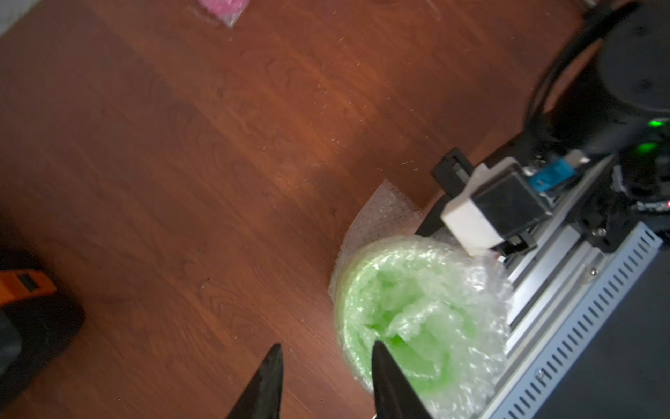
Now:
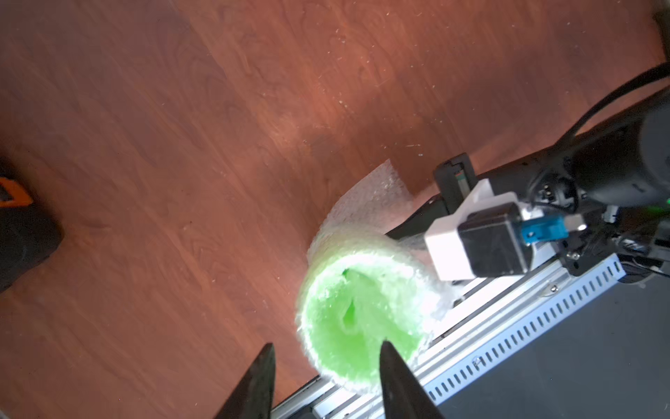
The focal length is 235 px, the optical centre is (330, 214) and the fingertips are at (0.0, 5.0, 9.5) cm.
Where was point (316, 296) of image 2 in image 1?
[354, 309]
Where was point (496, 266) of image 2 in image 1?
[520, 219]
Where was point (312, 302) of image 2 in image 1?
[351, 316]
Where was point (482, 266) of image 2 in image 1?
[506, 224]
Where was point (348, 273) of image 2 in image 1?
[382, 276]
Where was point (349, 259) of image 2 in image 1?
[379, 259]
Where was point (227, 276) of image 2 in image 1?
[249, 329]
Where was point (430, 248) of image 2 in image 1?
[450, 226]
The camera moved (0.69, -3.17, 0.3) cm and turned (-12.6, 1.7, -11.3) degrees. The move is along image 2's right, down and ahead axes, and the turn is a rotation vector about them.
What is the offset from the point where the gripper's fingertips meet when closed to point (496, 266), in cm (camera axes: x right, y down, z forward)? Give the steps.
In image 1: (520, 219)
Lens distortion: small
Corrected for the turn = (520, 219) rotated by (12.6, -1.7, 11.3) degrees = (510, 204)
Shift in y = 204 − 266 = -62 px
Pixels from centre = 204 − 214 = -10 px
Depth = (focal length × move down − pixels from centre × move ahead) ÷ shift = (235 × (-3.17) − (-10) × 0.3) ÷ (-62) = (-744.95 − (-3)) ÷ (-62) = -741.95 ÷ (-62) = 12.0 cm
Right of the camera ≈ 8.5 cm
Down from the camera ≈ 2.5 cm
Offset = (right, down, depth) − fingertips = (8.5, 2.5, 12.0) − (0.0, 5.0, 9.5) = (8.5, -2.5, 2.5) cm
If I closed now, would that point be between the fingertips? no
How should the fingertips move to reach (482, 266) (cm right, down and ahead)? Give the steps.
In image 1: (506, 224)
Lens distortion: small
Corrected for the turn = (506, 224) rotated by (12.6, -1.7, 11.3) degrees = (495, 206)
Shift in y = 206 − 266 = -60 px
Pixels from centre = 206 − 214 = -8 px
Depth = (focal length × move down − pixels from centre × move ahead) ÷ shift = (235 × (-3.17) − (-8) × 0.3) ÷ (-60) = (-744.95 − (-2.4)) ÷ (-60) = -742.55 ÷ (-60) = 12.4 cm
Right of the camera ≈ 8.0 cm
Down from the camera ≈ 2.5 cm
Offset = (right, down, depth) − fingertips = (8.0, 2.5, 12.4) − (0.0, 5.0, 9.5) = (8.0, -2.5, 2.9) cm
If I closed now, would that point be between the fingertips? no
